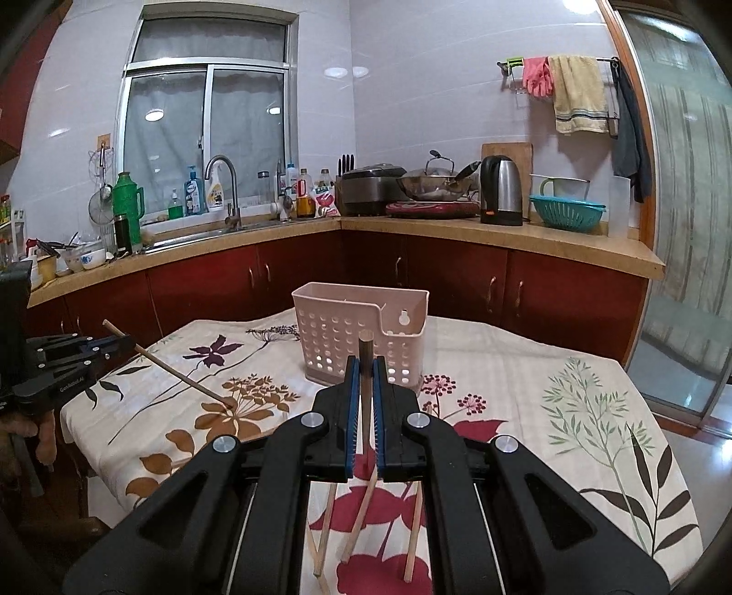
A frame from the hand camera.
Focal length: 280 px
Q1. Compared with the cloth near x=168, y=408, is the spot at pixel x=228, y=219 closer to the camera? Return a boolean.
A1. false

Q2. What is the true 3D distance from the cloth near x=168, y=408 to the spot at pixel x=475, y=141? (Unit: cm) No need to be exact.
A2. 149 centimeters

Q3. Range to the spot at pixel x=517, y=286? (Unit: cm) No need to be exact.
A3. 66 centimeters

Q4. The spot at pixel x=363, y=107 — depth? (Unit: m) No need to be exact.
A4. 1.62 meters

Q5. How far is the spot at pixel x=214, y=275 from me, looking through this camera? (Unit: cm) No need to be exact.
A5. 86 centimeters

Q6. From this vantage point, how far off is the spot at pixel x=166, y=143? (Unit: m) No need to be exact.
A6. 1.17 meters

